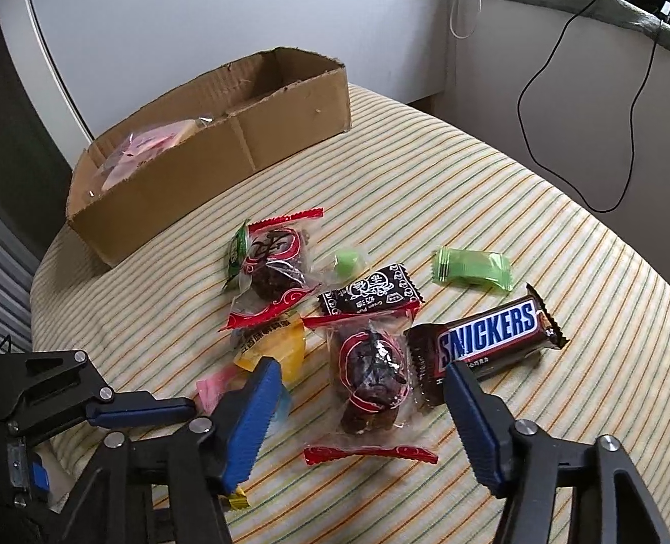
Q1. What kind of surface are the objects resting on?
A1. They are on a table covered with a striped cloth.

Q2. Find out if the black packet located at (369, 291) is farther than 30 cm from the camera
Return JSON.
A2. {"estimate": false}

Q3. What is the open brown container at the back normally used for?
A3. Storing or carrying items

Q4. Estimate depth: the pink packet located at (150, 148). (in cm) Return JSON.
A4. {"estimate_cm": 22.7}

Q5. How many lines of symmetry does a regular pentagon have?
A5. A regular pentagon has five lines of symmetry.

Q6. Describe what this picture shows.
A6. Black gripper fingers with blue parts are in front of an assortment of wrapped sweets and snacks, including a Snickers bar, with an open cardboard box behind them.

